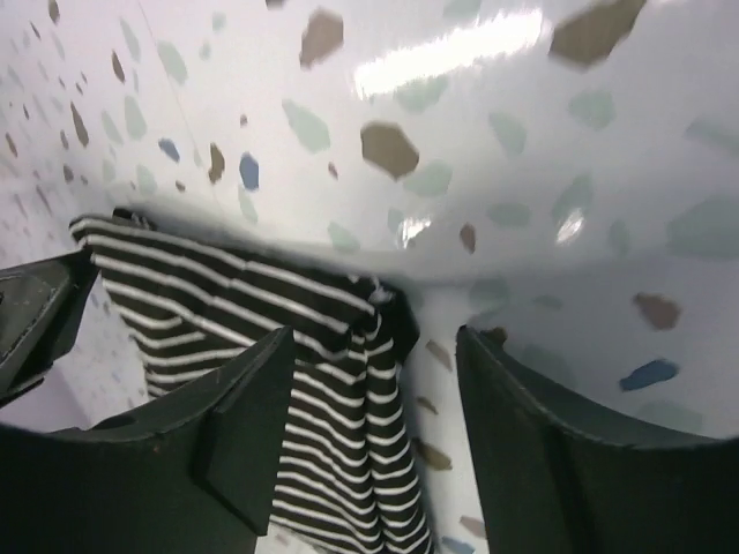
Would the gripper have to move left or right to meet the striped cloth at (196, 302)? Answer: Left.
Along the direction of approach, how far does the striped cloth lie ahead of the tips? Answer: 3.5 cm.
